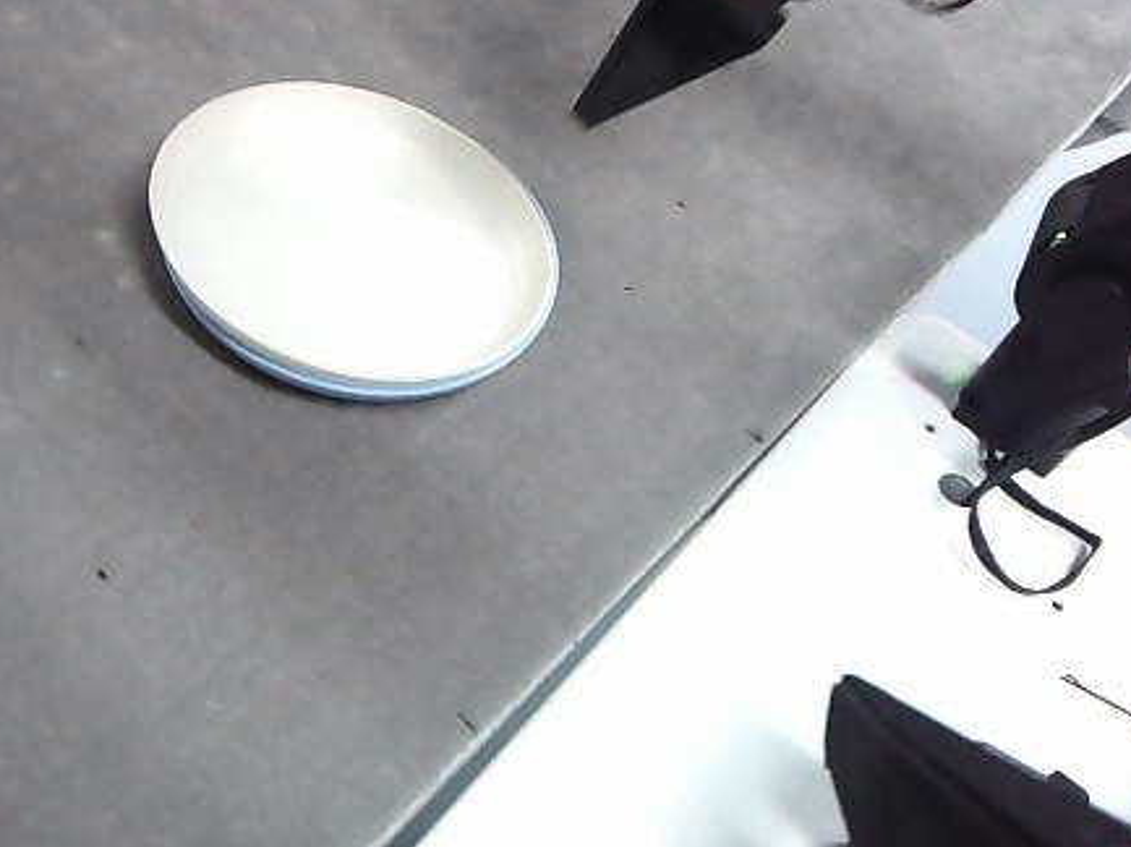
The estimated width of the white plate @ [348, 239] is 0.203 m.
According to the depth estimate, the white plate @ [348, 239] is 0.599 m from the camera.
